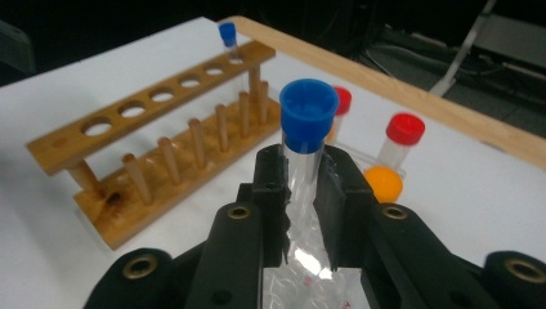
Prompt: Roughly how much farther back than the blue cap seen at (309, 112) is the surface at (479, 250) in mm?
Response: 182 millimetres

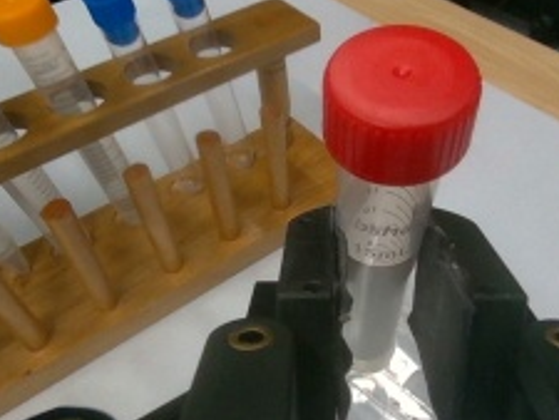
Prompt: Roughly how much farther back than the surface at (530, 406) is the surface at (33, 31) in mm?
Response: 117 millimetres

